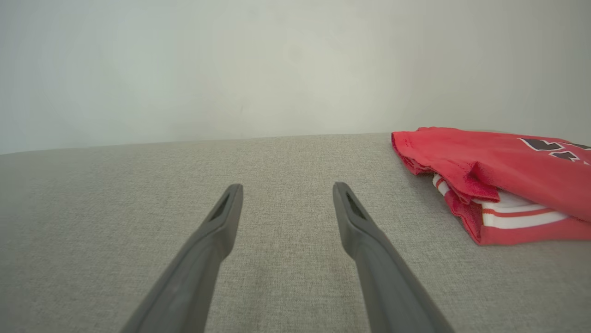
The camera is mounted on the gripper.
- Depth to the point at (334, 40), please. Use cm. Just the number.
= 40
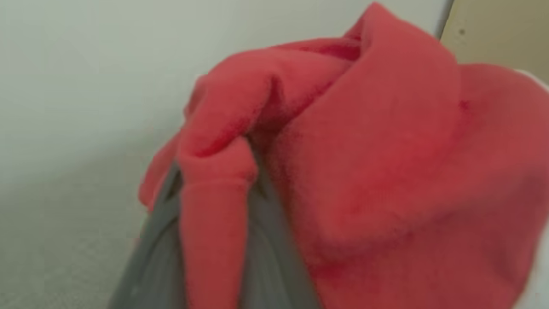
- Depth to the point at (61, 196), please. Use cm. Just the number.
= 32
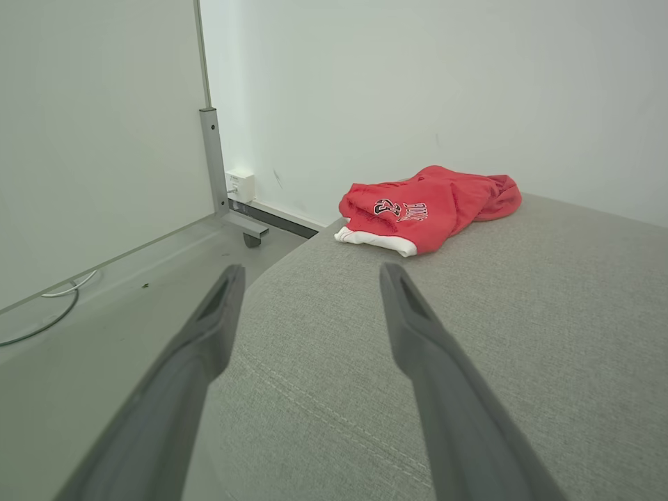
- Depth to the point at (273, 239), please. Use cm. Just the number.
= 103
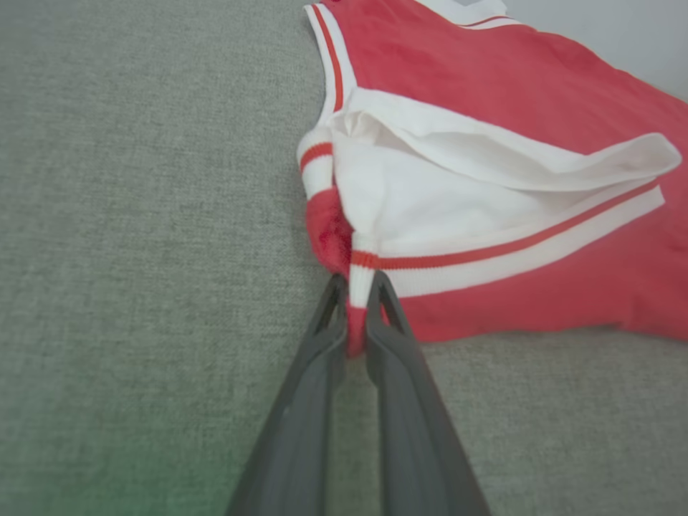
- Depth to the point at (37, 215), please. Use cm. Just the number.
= 10
